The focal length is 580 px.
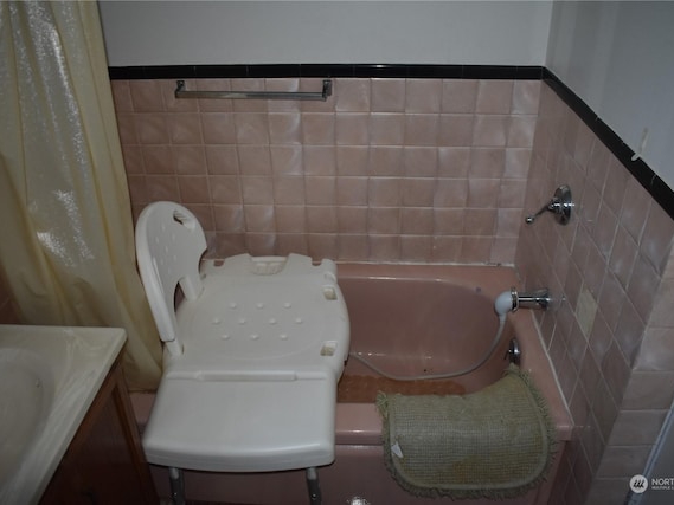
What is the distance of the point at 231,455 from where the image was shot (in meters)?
1.15

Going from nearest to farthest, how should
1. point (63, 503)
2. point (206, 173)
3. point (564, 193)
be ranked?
point (63, 503) → point (564, 193) → point (206, 173)

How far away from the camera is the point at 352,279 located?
181cm

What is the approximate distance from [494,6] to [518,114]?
0.29m

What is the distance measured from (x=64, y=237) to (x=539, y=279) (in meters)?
1.16

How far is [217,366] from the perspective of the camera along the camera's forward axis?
133 cm

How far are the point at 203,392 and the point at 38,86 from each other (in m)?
0.70

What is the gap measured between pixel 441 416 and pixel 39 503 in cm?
78

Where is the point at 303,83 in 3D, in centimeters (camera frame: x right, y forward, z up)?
(-9, 156, 46)

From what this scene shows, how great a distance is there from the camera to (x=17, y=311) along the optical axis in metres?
1.14

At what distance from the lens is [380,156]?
1656 mm

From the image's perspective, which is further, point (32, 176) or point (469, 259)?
point (469, 259)

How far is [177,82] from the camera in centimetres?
157

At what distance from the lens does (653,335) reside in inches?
37.7

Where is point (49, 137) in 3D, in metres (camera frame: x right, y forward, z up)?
(-0.50, 1.00, 0.20)

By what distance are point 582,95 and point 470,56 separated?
0.36 meters

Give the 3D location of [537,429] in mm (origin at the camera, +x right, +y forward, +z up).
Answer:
(434, 1248, -386)

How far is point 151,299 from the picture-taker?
1230mm

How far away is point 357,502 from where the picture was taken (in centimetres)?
141

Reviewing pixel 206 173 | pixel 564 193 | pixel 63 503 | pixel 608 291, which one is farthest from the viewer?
pixel 206 173

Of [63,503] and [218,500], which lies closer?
[63,503]

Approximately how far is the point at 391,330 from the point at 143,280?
92 cm

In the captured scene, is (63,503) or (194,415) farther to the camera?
(194,415)
